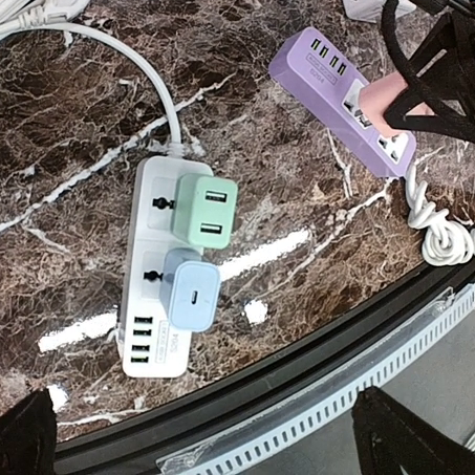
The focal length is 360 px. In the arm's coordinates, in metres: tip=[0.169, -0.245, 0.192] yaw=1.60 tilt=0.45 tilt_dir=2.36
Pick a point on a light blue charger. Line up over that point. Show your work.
Light blue charger: pixel (191, 296)
Spot straight below the gripper: (132, 282)
Offset right in the image ~ 0.028 m
Offset up in the image ~ 0.001 m
Image right, in the arm's axes = (cos(yaw), sin(yaw)) = (cos(1.60), sin(1.60)) = (-0.029, 1.000)
Image up, in the arm's axes = (-sin(yaw), cos(yaw)) = (-1.000, -0.029)
Move = offset right * image right + offset up * image up = 0.028 * (-0.029, 1.000) + 0.001 * (-1.000, -0.029) = (-0.002, 0.028) m
Goal = tip + move = (0.169, -0.245) + (-0.002, 0.028) = (0.167, -0.217) m
Length of the move = sqrt((-0.002)**2 + 0.028**2) = 0.028 m
Lined up before moving (within 0.02 m)? 0.028 >= 0.02, so no
